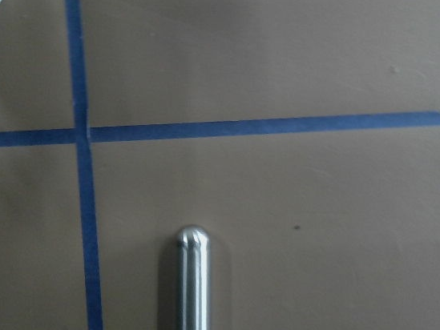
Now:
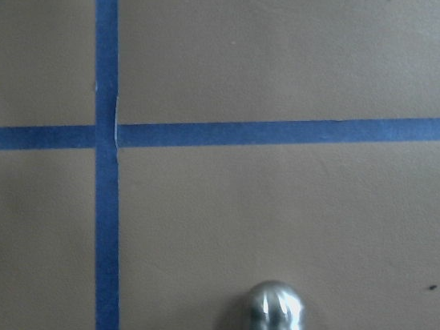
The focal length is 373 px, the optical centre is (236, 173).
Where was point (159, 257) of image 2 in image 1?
[120, 212]
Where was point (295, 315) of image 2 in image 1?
[203, 243]
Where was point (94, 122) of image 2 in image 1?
[73, 126]
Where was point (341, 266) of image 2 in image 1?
[237, 214]
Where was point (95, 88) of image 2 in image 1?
[73, 104]
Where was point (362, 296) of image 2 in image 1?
[251, 233]
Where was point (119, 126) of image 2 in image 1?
[90, 128]
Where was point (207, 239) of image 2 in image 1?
[151, 200]
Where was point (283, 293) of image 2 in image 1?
[196, 230]
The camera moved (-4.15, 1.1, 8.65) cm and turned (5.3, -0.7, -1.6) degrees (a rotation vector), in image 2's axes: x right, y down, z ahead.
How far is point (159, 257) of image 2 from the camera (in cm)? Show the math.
Match in image 1: (120, 212)
Lens distortion: small
With the camera's turn undone = (120, 212) rotated by (-5.3, 0.7, 1.6) degrees = (122, 244)
Shift in x = 122 - 159 = -37 px
Pixels from centre = 122 - 236 = -114 px
Depth = (focal length · move right - pixels from centre · move ahead) / shift = (373 · (-4.15) - (-114) · 8.65) / (-37) = (-1547.95 - (-986.1)) / (-37) = -561.85 / (-37) = 15.2 cm
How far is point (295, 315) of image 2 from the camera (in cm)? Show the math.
Match in image 1: (203, 243)
Lens distortion: small
With the camera's turn undone = (203, 243) rotated by (-5.3, 0.7, 1.6) degrees = (204, 278)
Shift in x = 204 - 295 = -91 px
Pixels from centre = 204 - 236 = -32 px
Depth = (focal length · move right - pixels from centre · move ahead) / shift = (373 · (-4.15) - (-32) · 8.65) / (-91) = (-1547.95 - (-276.8)) / (-91) = -1271.15 / (-91) = 14.0 cm
